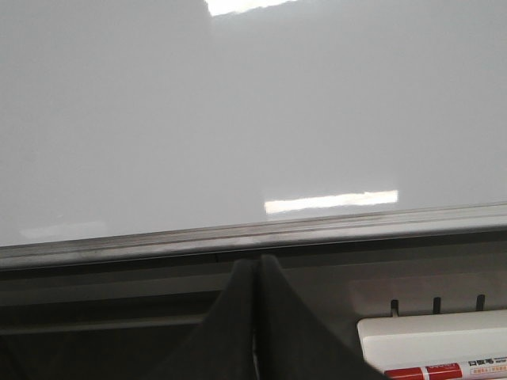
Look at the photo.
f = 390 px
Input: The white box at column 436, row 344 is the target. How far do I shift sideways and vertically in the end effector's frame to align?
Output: Right: 17.0cm, down: 20.0cm
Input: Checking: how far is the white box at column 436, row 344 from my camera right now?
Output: 36.6cm
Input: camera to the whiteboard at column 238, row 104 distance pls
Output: 31.9cm
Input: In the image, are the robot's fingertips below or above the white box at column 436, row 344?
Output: Above
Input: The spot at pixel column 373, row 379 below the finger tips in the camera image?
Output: Yes
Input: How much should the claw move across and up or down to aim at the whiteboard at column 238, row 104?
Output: Left: 1.2cm, up: 1.9cm
